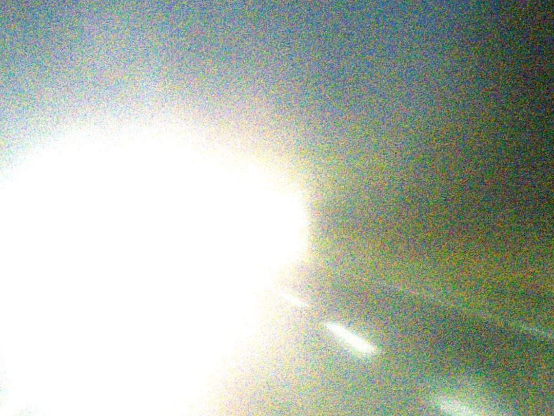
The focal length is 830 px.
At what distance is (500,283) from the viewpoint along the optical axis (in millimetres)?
23927

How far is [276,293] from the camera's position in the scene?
57.4 metres

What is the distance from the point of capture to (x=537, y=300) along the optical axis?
1776 centimetres

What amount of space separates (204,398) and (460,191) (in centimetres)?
3052

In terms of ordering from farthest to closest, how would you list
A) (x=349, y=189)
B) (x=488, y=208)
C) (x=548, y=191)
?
(x=349, y=189)
(x=488, y=208)
(x=548, y=191)

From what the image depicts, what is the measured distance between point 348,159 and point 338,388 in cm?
5102

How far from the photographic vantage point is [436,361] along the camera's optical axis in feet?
26.6

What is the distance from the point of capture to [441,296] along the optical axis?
61.5ft

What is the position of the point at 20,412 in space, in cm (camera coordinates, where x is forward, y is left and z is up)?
(687, 218, -165)

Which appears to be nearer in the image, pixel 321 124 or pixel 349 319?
pixel 349 319

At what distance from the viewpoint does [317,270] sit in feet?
188

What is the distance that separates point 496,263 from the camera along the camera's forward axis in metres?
27.6

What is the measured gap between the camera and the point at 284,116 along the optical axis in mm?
57329

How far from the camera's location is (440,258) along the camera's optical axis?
32453 millimetres

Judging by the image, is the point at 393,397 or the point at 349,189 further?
the point at 349,189

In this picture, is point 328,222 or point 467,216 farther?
point 328,222

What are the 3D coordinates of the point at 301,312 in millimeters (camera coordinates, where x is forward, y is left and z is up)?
(57240, -1652, -6834)

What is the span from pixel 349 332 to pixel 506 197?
1887cm

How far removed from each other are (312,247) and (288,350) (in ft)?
155

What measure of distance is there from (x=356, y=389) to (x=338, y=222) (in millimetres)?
49731

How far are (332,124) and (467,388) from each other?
164ft

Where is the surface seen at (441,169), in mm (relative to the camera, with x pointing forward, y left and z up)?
(40063, -7756, 1733)

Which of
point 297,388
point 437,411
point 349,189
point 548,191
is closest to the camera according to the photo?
point 437,411
